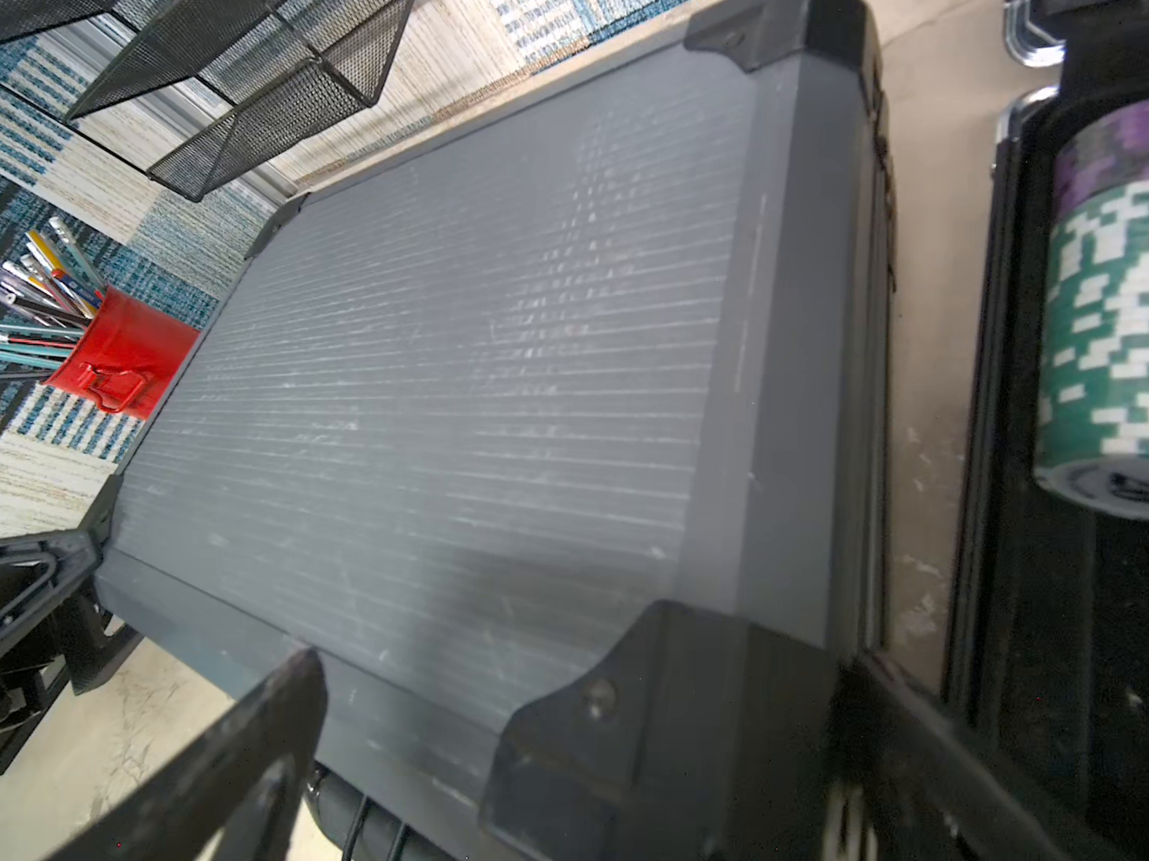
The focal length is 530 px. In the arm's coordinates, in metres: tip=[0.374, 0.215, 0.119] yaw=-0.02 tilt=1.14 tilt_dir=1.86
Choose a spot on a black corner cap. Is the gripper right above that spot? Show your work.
Black corner cap: pixel (797, 13)
Where the gripper would land: (590, 692)
Error right in the picture ≈ 0.066 m
Error up in the picture ≈ 0.141 m
Picture right, in the arm's axes = (cos(yaw), sin(yaw)) = (cos(-0.02), sin(-0.02)) = (1.000, -0.020)
Picture up, in the arm's axes = (-sin(yaw), cos(yaw)) = (0.020, 1.000)
Move = error right × picture right + error up × picture up = 0.066 × (1.000, -0.020) + 0.141 × (0.020, 1.000) = (0.069, 0.140) m
Goal = tip + move = (0.374, 0.215) + (0.069, 0.140) = (0.443, 0.355) m
Length of the move = √(0.069² + 0.140²) = 0.156 m
Lined up (within 0.02 m)? 0.156 ≥ 0.02, so no
